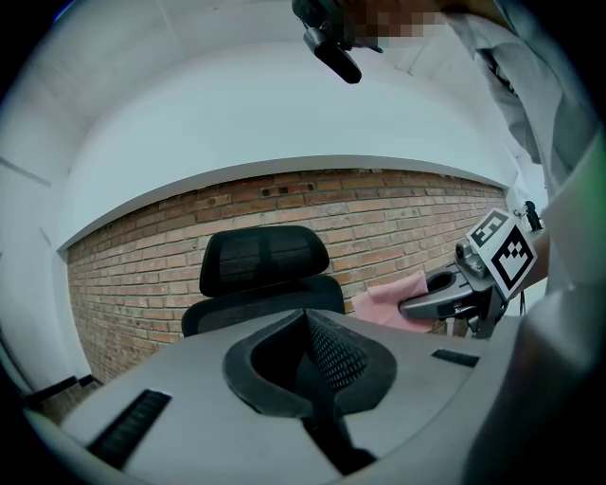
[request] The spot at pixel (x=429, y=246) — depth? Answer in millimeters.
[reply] 717 millimeters
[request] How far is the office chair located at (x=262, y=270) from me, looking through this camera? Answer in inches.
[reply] 15.9 inches
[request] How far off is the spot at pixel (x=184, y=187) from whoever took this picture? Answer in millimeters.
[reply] 494 millimeters
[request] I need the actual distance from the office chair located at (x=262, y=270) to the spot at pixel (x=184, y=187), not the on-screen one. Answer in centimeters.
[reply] 52.0 centimeters
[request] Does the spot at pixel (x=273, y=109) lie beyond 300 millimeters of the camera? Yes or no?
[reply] yes
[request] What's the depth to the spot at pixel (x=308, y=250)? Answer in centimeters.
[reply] 44.9 centimeters
